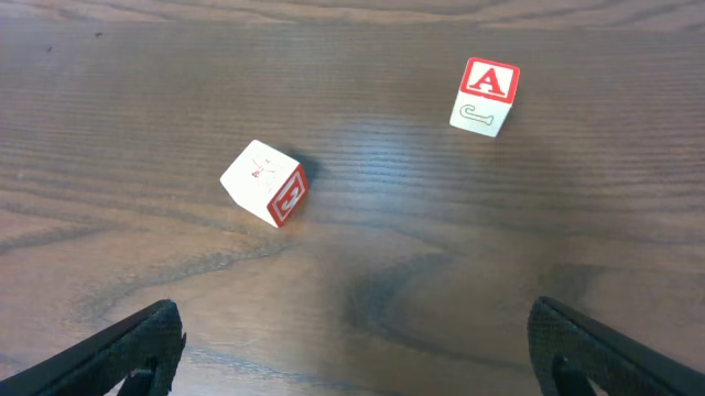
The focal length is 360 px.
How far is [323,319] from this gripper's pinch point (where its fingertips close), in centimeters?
8.5

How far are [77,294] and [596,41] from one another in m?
0.364

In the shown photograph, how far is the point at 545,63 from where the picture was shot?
244 mm

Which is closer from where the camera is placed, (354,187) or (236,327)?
(236,327)

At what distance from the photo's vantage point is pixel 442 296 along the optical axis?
17.7 centimetres

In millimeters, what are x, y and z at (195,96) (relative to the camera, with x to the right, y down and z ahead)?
(-107, -69, 247)

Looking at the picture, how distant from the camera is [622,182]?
20.0 cm

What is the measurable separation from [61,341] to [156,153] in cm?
11.4

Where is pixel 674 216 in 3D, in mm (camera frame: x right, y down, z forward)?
(174, 11, 189)

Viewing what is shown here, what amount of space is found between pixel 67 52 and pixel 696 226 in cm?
43.1

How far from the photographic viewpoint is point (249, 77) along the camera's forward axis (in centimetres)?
25.3

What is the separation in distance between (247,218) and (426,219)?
100mm

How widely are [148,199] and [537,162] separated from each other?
23.1 cm

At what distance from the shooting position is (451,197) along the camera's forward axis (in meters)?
0.201

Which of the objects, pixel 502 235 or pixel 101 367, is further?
pixel 502 235

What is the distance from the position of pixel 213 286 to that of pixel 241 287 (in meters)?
0.015

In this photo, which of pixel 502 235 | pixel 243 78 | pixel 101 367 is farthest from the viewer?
pixel 243 78

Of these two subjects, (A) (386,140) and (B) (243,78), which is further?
(B) (243,78)

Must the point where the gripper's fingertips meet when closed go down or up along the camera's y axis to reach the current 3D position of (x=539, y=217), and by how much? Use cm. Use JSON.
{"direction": "up", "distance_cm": 2.3}

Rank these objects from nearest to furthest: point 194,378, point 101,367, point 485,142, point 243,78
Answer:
point 101,367 < point 194,378 < point 485,142 < point 243,78

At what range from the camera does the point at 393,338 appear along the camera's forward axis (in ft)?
0.555

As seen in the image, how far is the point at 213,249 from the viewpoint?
0.195 m

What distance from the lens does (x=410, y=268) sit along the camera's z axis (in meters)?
0.184

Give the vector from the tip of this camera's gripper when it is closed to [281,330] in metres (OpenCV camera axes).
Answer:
(-0.033, 0.031, 0.079)

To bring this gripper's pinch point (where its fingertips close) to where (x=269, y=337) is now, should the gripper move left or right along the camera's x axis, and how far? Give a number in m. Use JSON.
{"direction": "left", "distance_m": 0.038}

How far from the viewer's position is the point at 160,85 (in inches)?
10.01

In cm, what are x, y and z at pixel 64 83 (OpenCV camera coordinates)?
(-21.0, -8.3, 26.1)
